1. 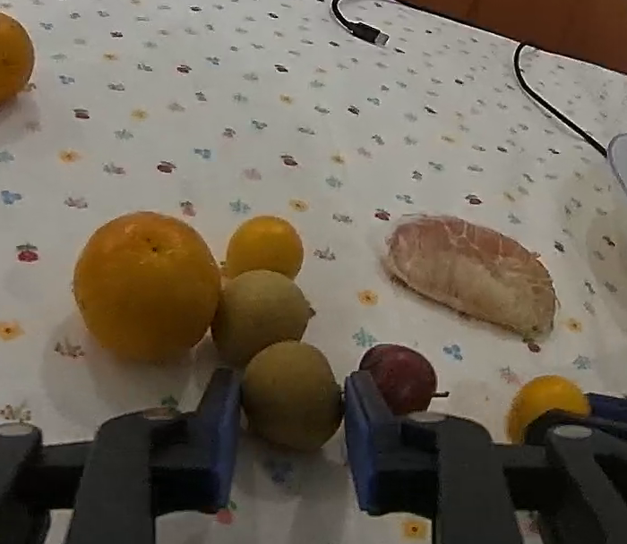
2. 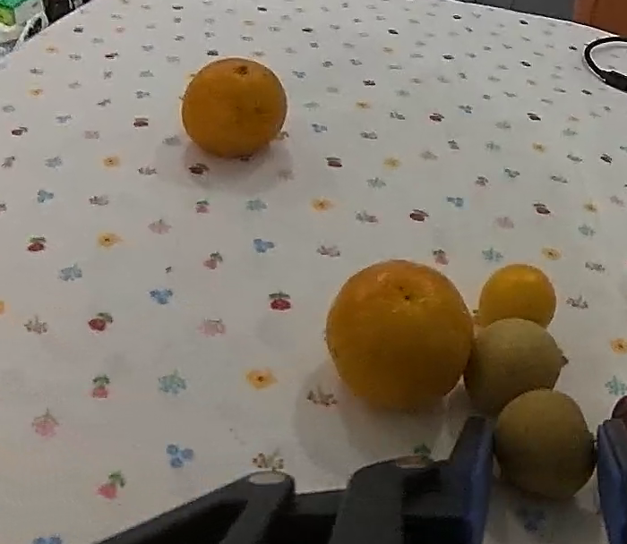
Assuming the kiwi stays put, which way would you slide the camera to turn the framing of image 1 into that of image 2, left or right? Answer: left
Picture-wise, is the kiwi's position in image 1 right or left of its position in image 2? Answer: left
